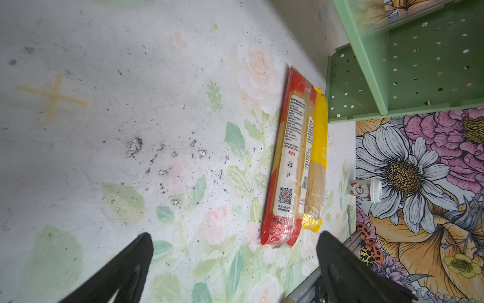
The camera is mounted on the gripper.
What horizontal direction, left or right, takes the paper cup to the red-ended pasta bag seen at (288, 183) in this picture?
left

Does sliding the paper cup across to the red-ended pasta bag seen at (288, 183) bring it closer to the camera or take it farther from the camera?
closer

